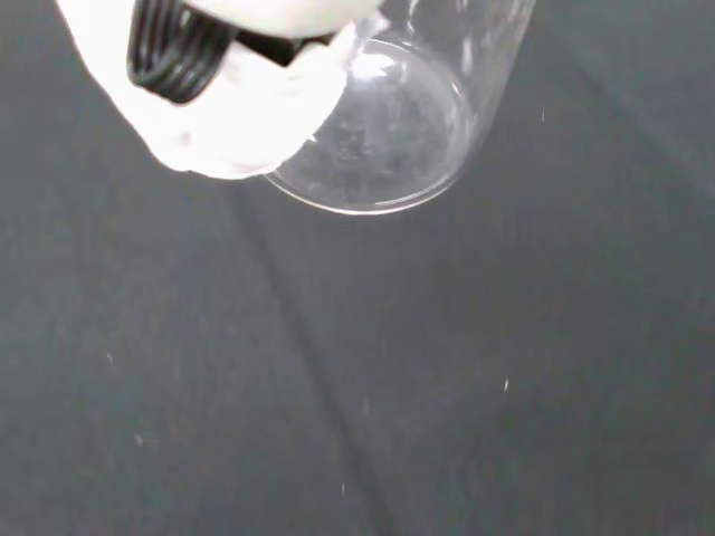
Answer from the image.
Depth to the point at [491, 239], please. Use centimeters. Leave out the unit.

29.8

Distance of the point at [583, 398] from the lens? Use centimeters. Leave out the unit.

25.8

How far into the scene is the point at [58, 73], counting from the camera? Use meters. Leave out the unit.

0.303

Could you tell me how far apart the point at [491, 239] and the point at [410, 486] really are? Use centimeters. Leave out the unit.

11.9

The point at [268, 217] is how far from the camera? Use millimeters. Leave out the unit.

279

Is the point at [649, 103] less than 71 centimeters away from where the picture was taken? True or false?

True.

